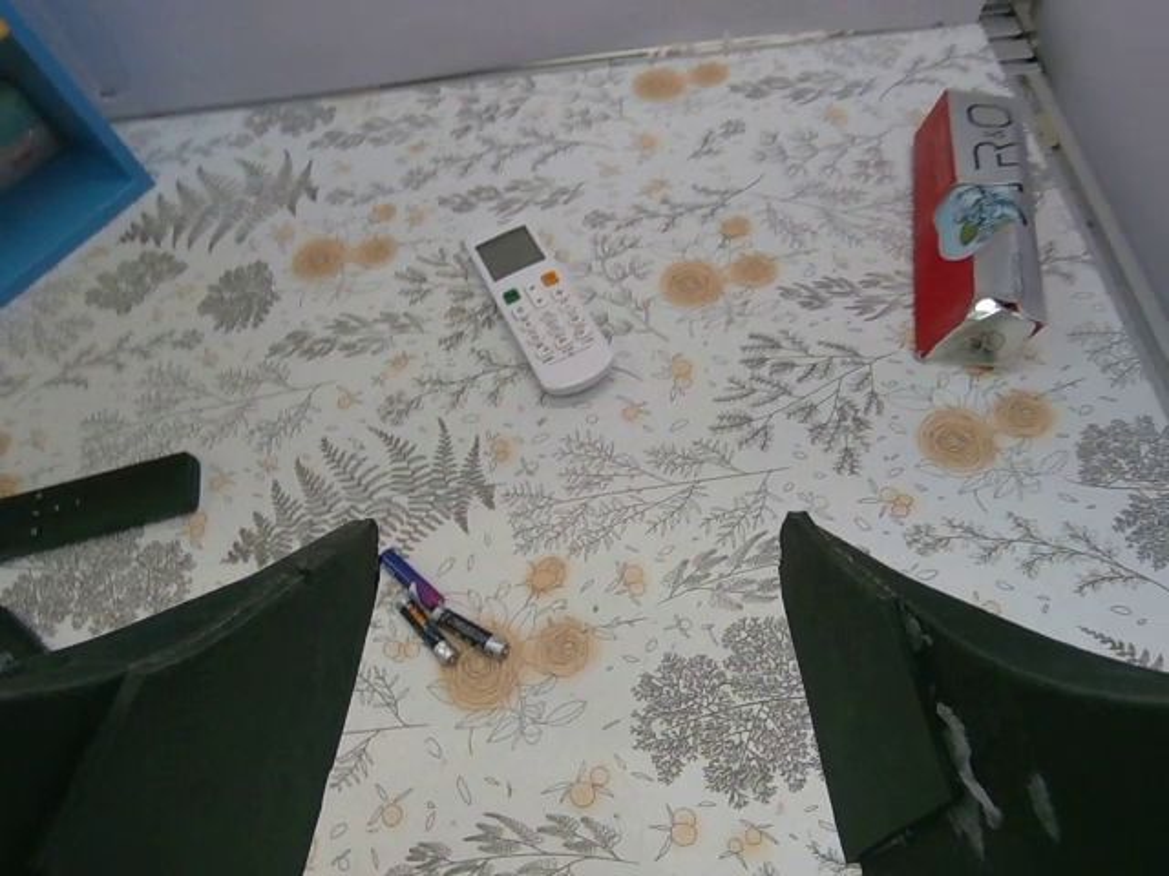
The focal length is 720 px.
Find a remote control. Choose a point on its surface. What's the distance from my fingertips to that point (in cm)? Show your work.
Where the fingertips would meet: pixel (578, 538), depth ≈ 14.9 cm
Remote control: pixel (561, 342), depth ≈ 42.2 cm
Forward = object depth - fingertip depth = 42.2 - 14.9 = 27.3 cm
Right of the fingertips ≈ -1.2 cm
Down from the fingertips ≈ -8.0 cm
Straight-line distance = √(forward² + right² + down²) = √(27.3² + (-1.2)² + (-8.0)²) = 28.5 cm
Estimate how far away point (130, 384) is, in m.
0.470
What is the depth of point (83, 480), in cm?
42.1
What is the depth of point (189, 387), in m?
0.463
